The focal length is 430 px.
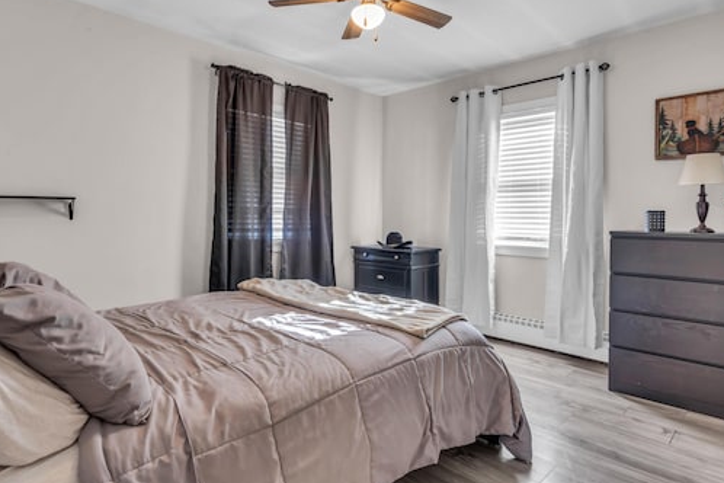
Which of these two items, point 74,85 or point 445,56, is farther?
point 445,56

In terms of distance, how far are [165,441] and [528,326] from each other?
3.48m

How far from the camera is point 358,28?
2.53 m

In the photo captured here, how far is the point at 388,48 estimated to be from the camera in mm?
3591

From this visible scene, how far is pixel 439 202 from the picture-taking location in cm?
459

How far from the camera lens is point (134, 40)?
3031 mm

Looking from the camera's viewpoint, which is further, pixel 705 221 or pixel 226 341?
pixel 705 221

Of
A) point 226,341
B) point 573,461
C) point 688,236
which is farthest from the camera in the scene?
point 688,236

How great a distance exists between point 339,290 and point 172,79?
2100 millimetres

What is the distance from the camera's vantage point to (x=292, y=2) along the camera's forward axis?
7.57 feet

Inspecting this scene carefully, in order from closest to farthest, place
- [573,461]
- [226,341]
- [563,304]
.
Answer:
[226,341] → [573,461] → [563,304]

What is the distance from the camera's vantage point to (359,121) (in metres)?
4.76

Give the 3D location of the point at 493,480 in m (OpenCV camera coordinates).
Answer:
(0.59, 1.07, 2.02)

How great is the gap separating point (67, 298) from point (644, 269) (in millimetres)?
3151

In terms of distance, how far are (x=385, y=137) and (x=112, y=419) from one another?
432cm

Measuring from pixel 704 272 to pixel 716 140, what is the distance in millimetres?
993

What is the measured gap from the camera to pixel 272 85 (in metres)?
3.78

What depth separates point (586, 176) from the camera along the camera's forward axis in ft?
11.5

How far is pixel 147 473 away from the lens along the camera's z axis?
1104 mm

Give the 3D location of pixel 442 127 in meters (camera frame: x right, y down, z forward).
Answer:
(0.84, -1.21, 4.52)

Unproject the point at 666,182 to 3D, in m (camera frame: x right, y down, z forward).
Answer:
(2.21, -0.44, 3.21)

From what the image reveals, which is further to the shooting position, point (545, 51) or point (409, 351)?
point (545, 51)

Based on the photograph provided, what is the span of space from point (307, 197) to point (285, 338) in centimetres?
236
